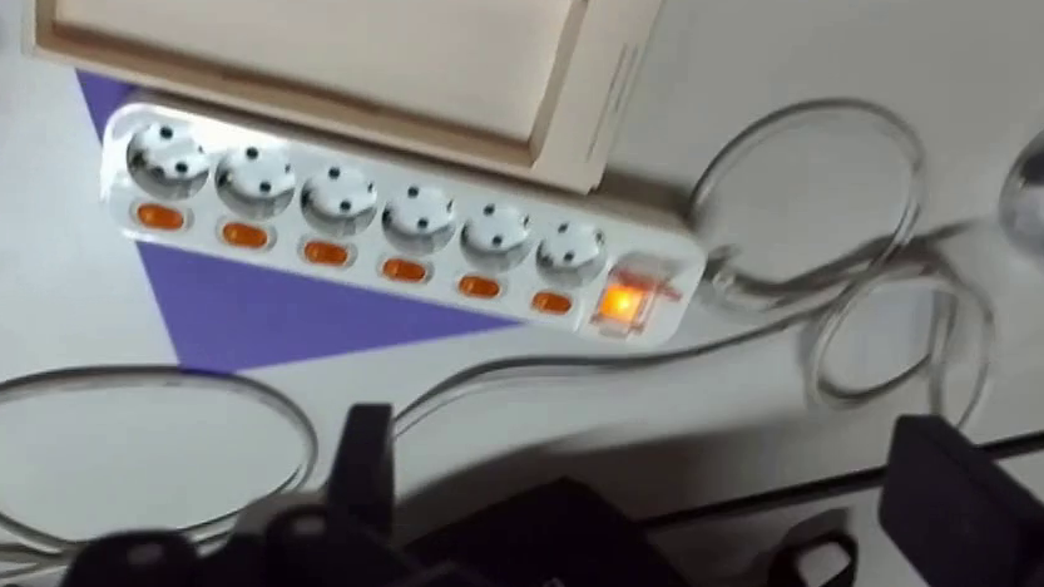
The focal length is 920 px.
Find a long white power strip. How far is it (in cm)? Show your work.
Location: (231, 187)
Endpoints: (103, 157), (693, 292)
Apparent size = sqrt((693 - 103)**2 + (292 - 157)**2) = 605 px
True size ~ 31.2 cm
Distance from the camera = focal length * true size / apparent size = 920 * 31.2 / 605 = 47.4 cm
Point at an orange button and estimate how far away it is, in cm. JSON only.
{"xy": [481, 287], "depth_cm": 49.7}
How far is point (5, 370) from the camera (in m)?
0.540
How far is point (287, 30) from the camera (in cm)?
45.1
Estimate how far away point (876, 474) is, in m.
0.654
